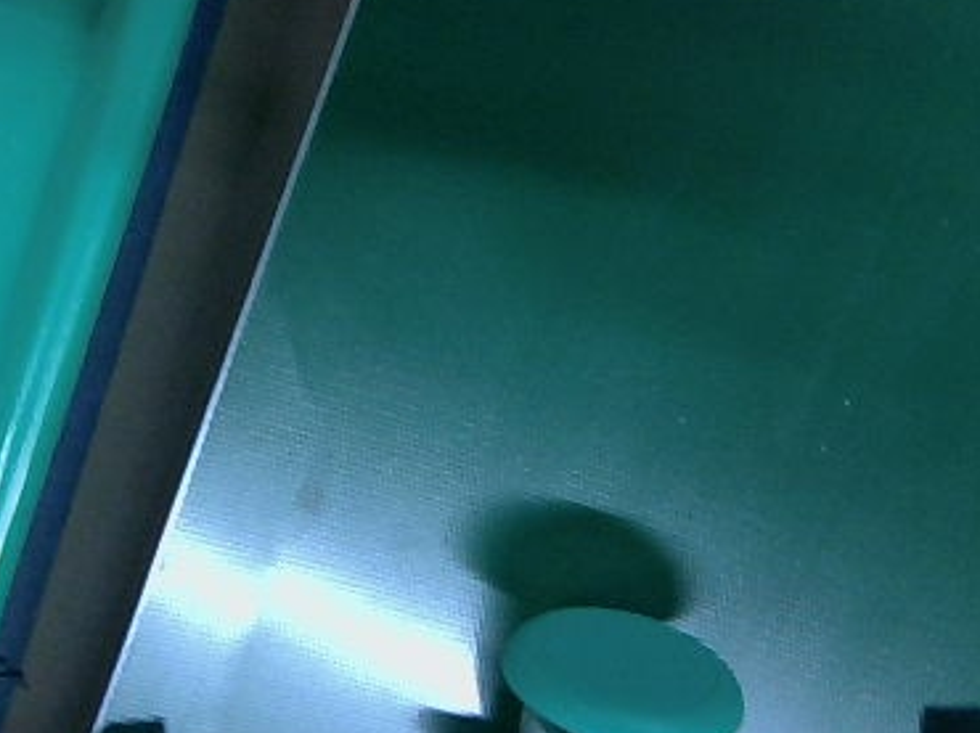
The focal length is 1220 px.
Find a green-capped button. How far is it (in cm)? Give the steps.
Position in the image: (618, 681)
Edges: (509, 640), (737, 725)
Size in pixels = sqrt((737 - 509)^2 + (725 - 640)^2) = 243 px
Physical size: about 3.9 cm
Depth = focal length * physical size / size in pixels = 1220 * 3.9 / 243 = 19.6 cm
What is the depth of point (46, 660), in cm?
27.3
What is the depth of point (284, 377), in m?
0.20
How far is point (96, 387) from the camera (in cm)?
26.5
